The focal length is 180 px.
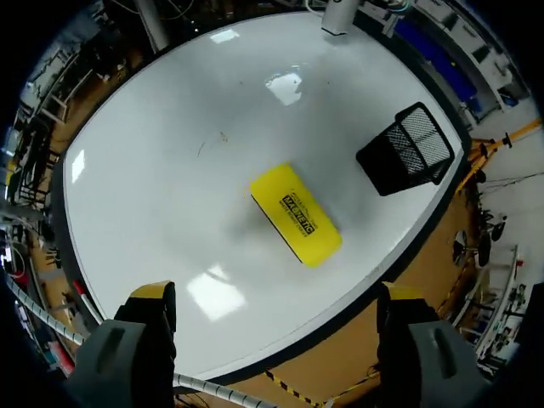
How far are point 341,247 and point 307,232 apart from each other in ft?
0.198

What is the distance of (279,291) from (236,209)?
10.9cm

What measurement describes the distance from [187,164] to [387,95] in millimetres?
361

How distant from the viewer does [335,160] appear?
217 millimetres

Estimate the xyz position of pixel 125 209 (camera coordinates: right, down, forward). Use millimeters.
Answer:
(-222, 2, 193)

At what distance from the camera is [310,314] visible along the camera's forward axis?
19.3 centimetres

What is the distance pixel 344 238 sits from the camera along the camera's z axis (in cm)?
20.7

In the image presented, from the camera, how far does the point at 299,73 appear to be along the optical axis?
0.762ft

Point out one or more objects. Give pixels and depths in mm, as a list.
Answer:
- eraser (295,213): 179 mm

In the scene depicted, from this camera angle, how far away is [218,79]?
8.81 inches

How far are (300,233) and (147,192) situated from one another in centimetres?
20.7

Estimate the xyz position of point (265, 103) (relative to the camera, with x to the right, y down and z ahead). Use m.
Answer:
(-0.015, -0.148, 0.221)

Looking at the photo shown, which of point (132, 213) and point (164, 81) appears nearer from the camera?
point (132, 213)

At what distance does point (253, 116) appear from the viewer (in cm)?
21.8

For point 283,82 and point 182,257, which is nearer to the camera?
point 182,257

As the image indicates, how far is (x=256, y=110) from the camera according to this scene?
0.720ft

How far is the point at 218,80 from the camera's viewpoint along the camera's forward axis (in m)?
0.223
